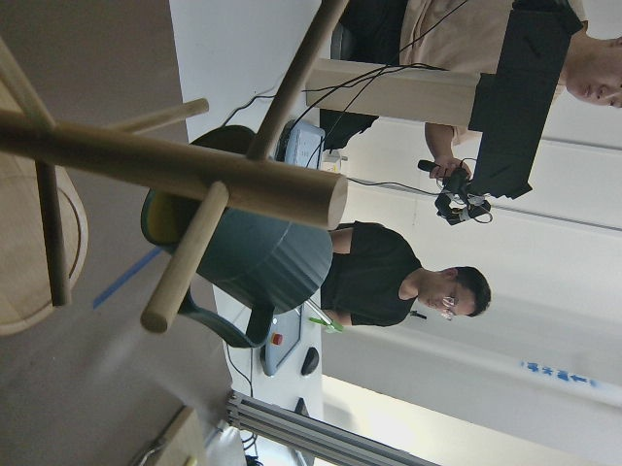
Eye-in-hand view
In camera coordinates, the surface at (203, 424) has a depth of 0.75m.
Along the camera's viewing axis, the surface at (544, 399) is 2.59m out.
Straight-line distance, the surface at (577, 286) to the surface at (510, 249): 0.43m.
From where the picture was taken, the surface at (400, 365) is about 2.88m away.
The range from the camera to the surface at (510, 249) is 2.67m.
